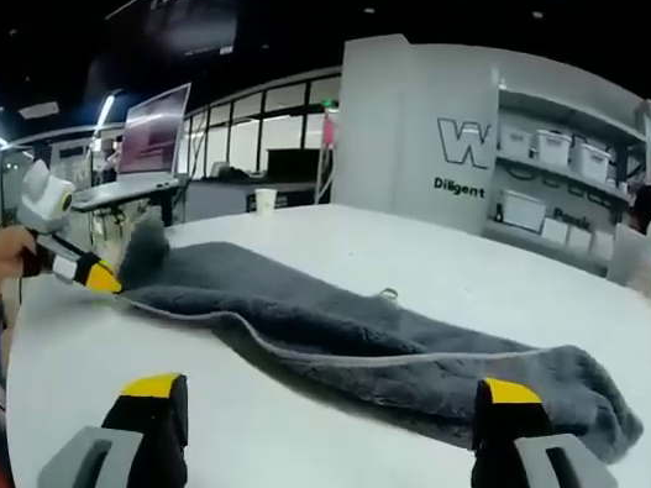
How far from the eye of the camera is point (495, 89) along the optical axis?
1440 millimetres

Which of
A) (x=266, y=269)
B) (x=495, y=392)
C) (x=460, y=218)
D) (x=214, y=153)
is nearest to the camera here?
(x=495, y=392)

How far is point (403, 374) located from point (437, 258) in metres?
0.428

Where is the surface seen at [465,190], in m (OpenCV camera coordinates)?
(1.379, -0.545, 2.297)

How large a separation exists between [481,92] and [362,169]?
1591mm

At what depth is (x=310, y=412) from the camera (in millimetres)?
163

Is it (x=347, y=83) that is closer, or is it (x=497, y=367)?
(x=497, y=367)

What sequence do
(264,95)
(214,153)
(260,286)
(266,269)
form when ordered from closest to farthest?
(260,286)
(266,269)
(264,95)
(214,153)

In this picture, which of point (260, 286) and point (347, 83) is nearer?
point (260, 286)

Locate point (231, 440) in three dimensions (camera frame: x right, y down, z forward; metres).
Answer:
(-0.063, 0.129, 0.129)

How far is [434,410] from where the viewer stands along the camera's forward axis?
0.466ft

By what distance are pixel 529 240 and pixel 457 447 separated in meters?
2.195

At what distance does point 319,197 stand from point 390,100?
1.352m

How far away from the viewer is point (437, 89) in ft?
7.224

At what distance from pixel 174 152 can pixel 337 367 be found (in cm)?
57.5

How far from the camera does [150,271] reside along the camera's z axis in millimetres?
327

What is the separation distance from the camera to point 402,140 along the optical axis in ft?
8.259

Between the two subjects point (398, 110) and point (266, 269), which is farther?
point (398, 110)

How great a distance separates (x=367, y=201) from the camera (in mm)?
2793

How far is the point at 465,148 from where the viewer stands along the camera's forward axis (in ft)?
7.285

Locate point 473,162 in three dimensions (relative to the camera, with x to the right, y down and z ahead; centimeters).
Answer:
(145.5, -82.6, 219.6)

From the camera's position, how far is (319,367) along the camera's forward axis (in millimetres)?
176

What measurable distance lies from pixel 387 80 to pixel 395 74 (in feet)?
0.411
